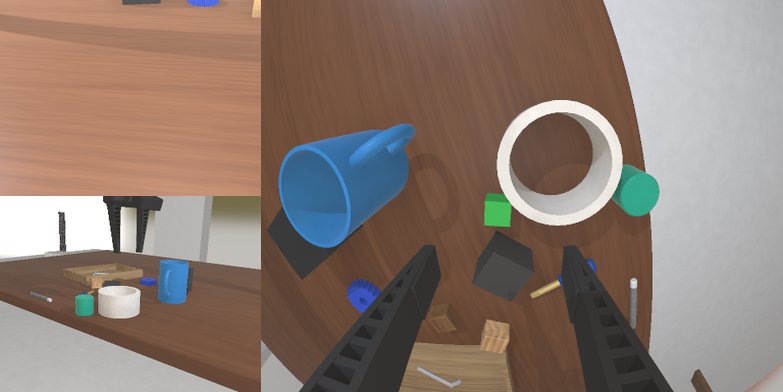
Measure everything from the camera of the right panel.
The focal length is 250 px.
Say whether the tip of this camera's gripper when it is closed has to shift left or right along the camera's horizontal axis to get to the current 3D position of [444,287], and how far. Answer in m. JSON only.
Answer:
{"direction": "left", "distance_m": 0.078}

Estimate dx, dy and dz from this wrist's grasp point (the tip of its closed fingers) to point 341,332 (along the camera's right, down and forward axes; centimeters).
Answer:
(-28.3, 19.1, 18.8)

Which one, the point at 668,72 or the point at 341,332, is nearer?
the point at 341,332

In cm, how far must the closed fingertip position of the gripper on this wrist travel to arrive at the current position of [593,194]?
11.3

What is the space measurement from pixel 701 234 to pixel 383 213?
124.8 centimetres

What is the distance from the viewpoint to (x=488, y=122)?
213 mm

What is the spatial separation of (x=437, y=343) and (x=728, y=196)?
1279 millimetres

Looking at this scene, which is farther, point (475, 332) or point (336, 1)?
point (475, 332)

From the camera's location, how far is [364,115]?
204 mm

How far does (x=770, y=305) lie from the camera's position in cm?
128.3

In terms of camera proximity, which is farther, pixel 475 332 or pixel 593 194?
pixel 475 332

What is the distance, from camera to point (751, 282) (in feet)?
3.74

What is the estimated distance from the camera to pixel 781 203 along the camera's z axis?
37.90 inches

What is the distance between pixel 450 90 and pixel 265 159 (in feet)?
0.90

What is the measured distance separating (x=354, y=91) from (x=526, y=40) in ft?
0.56

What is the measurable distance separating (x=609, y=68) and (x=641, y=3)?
2.742 ft

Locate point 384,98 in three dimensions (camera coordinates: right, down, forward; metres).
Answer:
(-0.127, -0.090, 0.200)

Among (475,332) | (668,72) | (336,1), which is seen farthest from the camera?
(668,72)

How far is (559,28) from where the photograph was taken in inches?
7.37

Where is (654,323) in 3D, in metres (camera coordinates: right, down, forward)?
(0.729, 0.701, 1.153)

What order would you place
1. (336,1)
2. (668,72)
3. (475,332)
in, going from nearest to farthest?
(336,1) < (475,332) < (668,72)

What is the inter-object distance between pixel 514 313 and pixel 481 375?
0.15m

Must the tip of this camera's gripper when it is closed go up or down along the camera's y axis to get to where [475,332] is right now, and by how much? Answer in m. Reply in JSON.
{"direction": "down", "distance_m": 0.145}

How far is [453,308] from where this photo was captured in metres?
0.28

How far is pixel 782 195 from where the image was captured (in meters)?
0.95

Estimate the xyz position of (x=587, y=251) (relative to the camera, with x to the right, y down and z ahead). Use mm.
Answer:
(69, 59, 257)

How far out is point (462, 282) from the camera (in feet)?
0.87
